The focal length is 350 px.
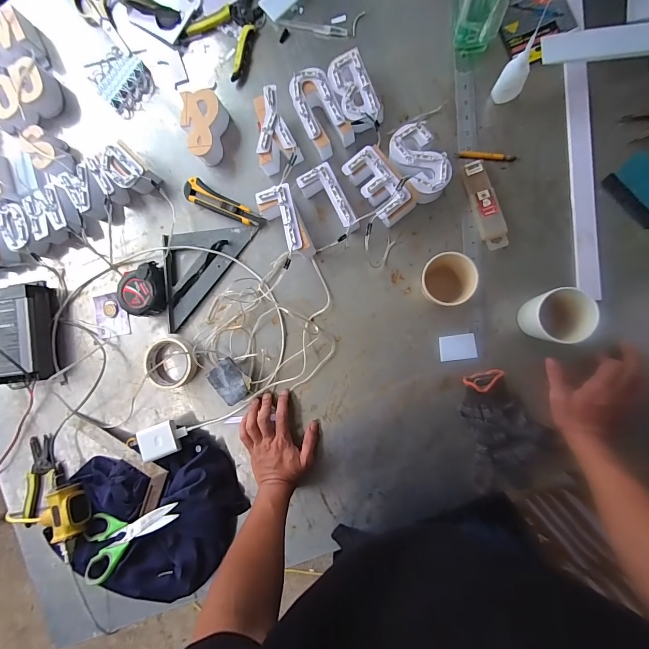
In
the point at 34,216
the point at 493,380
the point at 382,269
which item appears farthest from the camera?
the point at 34,216

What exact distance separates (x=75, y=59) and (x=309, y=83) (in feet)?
1.63

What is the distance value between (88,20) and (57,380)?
703mm

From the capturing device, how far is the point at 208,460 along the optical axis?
1.943 ft

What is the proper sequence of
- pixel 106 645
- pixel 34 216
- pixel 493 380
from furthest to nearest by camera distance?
1. pixel 106 645
2. pixel 34 216
3. pixel 493 380

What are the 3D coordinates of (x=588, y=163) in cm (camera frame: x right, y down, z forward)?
(40.6, -24.7, 53.7)

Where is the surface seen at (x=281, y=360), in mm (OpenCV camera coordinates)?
(-74, 62, 605)

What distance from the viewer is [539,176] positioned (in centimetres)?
55.0

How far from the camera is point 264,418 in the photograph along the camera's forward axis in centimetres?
57.0

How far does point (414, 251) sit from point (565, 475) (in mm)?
408

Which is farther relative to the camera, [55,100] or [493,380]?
[55,100]

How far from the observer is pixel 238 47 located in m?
0.63

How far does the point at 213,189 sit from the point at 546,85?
58.2 centimetres

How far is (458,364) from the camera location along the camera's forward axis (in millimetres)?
559

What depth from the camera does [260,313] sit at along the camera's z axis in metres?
0.61

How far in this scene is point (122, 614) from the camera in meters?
0.64

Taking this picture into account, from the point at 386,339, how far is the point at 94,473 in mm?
575

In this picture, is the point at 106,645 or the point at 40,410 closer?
the point at 40,410

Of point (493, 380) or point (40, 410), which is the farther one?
point (40, 410)

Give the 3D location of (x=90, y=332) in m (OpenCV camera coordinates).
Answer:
(-0.448, 0.015, 0.668)

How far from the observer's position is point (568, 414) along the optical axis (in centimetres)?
50.7

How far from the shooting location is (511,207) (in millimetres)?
560

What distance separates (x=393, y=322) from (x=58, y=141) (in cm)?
74.0
